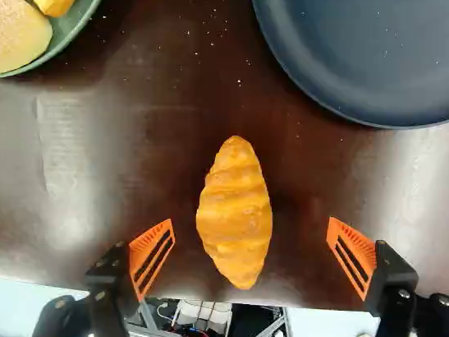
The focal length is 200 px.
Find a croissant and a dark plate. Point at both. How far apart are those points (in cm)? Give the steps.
Croissant: pixel (235, 213), depth ≈ 15.4 cm
Dark plate: pixel (377, 48), depth ≈ 16.2 cm
Gap across the image ≈ 18.2 cm
Depth gap = 16.2 - 15.4 = 0.8 cm
Total distance = √(gap across the image² + depth gap²) = √(18.2² + 0.8²) = 18.2 cm
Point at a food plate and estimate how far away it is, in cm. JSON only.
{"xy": [72, 29], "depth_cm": 16.3}
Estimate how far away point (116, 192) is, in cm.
20.0
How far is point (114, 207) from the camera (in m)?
0.203
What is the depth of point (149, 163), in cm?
19.3
